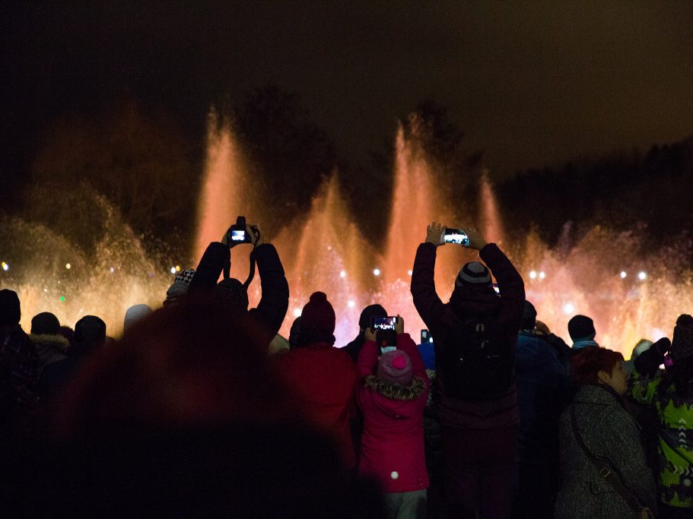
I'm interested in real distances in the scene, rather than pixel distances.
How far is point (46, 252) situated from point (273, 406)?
38.2m

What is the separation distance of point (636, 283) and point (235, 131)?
3135 cm

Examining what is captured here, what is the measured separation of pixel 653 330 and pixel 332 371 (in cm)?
2525

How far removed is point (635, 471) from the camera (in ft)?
13.5

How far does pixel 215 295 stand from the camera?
154 centimetres

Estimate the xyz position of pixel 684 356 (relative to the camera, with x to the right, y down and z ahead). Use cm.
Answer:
(245, 70, 515)

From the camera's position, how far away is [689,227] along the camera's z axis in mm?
55646

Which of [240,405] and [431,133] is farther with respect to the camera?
[431,133]

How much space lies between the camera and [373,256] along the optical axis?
5390cm

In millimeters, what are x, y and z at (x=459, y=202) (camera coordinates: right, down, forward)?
(8997, -4530, 56351)

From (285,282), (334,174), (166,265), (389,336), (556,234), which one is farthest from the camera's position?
(556,234)

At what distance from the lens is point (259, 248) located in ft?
14.4

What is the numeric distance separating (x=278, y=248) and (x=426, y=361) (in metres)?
33.6

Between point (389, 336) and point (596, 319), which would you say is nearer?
point (389, 336)

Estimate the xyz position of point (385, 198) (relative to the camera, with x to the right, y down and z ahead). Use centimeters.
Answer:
(317, -497, 5796)

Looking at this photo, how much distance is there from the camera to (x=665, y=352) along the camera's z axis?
6.68m

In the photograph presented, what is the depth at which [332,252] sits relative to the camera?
34908mm

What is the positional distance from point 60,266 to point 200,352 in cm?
3628

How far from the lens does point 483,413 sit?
176 inches

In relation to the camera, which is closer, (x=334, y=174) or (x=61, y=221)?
(x=61, y=221)

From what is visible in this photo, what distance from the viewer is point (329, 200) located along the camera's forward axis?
5385 centimetres

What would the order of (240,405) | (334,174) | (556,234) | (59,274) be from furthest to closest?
(556,234) → (334,174) → (59,274) → (240,405)

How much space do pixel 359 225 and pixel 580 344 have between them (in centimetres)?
4868
